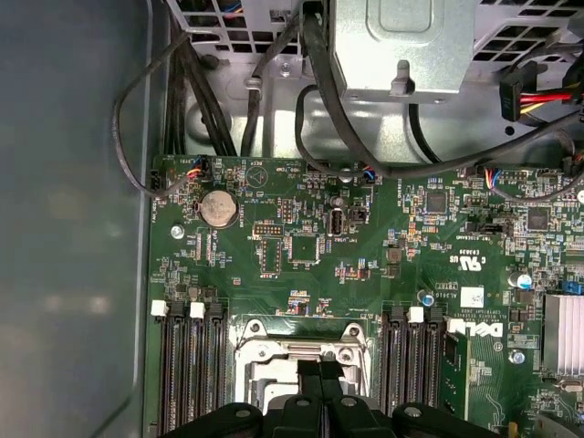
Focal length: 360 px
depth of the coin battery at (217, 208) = 20 cm
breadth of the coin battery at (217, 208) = 2 cm
